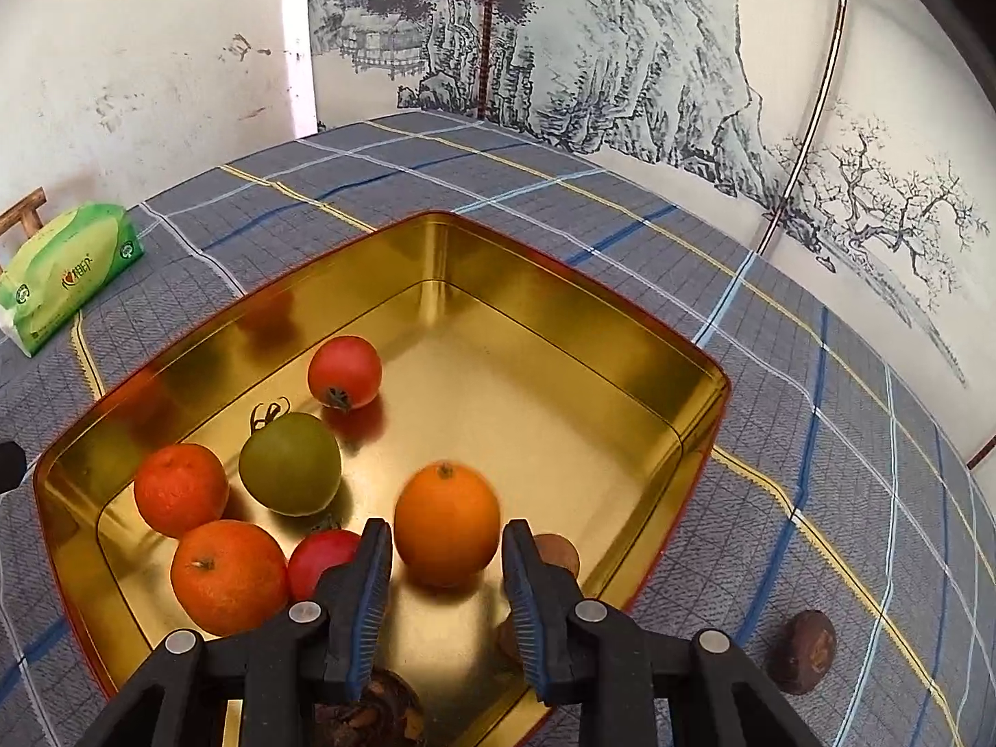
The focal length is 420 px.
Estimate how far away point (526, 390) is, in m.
0.199
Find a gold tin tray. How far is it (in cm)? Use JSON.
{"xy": [585, 343], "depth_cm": 20.0}
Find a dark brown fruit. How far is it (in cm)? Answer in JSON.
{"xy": [373, 726], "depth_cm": 9.2}
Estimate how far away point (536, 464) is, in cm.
17.6
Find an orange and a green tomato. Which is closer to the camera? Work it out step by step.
Orange: pixel (446, 524), depth ≈ 11.2 cm
Green tomato: pixel (290, 462), depth ≈ 13.5 cm
Depths: 11.2 < 13.5
Answer: orange
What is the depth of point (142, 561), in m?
0.136
